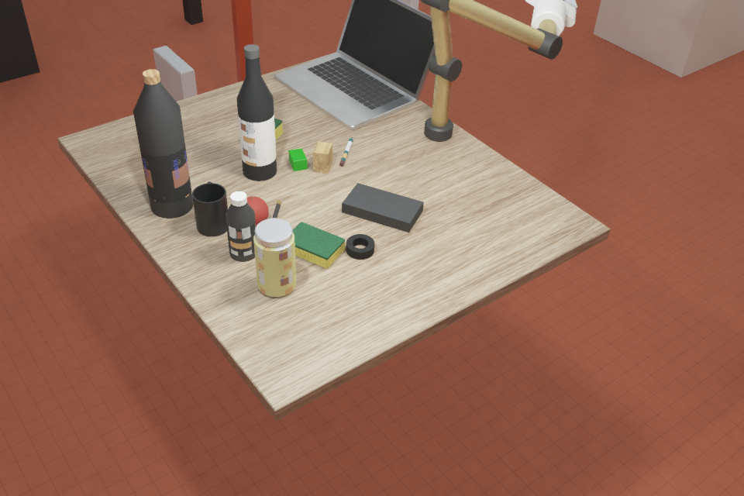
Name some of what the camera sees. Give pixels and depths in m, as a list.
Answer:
- laptop (369,64): 2.132 m

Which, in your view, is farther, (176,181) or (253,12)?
(253,12)

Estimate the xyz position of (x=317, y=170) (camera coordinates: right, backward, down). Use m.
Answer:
(-0.123, -1.792, -0.173)

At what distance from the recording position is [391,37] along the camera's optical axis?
206.9 cm

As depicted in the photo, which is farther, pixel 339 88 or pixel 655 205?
pixel 655 205

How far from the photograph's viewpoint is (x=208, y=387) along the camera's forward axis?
93.86 inches

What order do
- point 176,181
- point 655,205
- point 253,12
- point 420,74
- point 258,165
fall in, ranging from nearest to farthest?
point 176,181 < point 258,165 < point 420,74 < point 655,205 < point 253,12

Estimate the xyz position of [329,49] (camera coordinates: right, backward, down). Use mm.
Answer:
(-214, -4046, -1005)

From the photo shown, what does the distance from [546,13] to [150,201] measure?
964 millimetres

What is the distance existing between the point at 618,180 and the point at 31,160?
2.391 m

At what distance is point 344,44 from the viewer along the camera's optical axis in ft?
7.178

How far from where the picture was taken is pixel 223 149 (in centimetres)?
185.2

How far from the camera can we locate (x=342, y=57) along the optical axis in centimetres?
218.7

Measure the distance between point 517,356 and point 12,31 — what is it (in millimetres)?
2678

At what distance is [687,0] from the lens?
12.356 ft

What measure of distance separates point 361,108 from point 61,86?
2234 mm

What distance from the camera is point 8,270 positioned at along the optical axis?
2.733 metres

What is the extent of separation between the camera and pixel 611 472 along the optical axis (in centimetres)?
221.0
